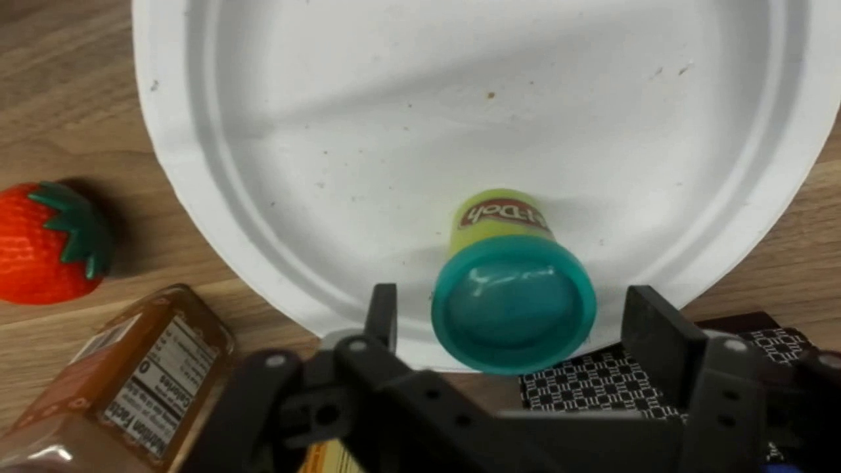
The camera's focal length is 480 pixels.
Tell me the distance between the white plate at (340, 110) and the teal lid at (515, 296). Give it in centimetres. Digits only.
8.9

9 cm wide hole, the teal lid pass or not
yes

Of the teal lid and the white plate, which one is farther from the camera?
white plate

